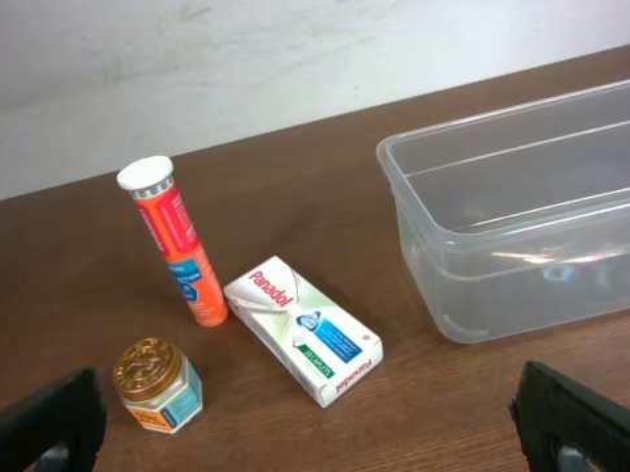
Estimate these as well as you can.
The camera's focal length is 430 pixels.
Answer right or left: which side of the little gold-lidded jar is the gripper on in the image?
right
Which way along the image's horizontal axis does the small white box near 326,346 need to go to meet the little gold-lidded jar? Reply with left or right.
left
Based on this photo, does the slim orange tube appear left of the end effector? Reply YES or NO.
YES
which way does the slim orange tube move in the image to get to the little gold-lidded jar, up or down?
down
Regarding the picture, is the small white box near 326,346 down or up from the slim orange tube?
down
